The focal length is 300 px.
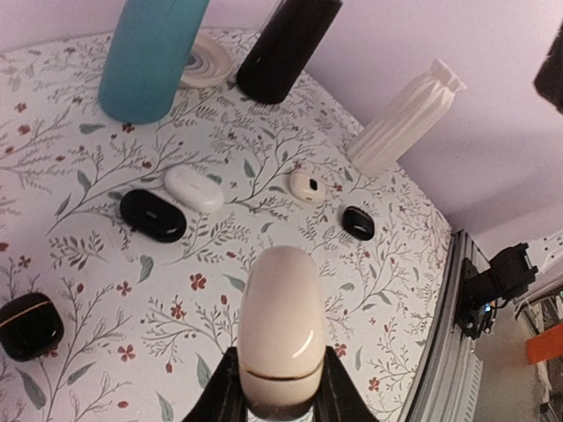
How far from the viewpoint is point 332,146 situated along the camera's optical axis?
20.78 inches

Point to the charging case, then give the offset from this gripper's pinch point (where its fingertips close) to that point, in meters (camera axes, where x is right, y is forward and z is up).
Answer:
(306,185), offset (0.036, 0.293, 0.079)

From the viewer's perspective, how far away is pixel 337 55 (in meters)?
0.67

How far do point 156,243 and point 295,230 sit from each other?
16.7 centimetres

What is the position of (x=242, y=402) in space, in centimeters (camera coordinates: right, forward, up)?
(-1.0, 6.9, -5.3)

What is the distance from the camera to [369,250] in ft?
1.36

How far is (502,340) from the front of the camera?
1.615ft

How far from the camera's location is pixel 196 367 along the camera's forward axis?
21.7cm

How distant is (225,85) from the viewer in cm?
46.7

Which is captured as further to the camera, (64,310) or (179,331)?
(179,331)

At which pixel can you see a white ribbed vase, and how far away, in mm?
(405,119), 436 mm

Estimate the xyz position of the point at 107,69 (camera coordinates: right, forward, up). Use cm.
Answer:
(-18.7, 26.8, 15.1)

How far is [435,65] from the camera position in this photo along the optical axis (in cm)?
38.4

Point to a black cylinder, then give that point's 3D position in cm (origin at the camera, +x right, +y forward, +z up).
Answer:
(287, 49), at (1.3, 41.3, 23.9)

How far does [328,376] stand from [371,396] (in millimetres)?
276

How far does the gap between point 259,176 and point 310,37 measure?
227 millimetres

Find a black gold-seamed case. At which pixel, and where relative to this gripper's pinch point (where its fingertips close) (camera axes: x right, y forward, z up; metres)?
(29, 325), offset (-0.175, 0.055, -0.031)

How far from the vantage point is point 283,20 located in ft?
1.27

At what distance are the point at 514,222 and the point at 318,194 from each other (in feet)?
1.81

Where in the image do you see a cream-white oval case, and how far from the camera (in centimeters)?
(281, 325), 6.4 centimeters

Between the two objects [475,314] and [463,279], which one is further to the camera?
[463,279]
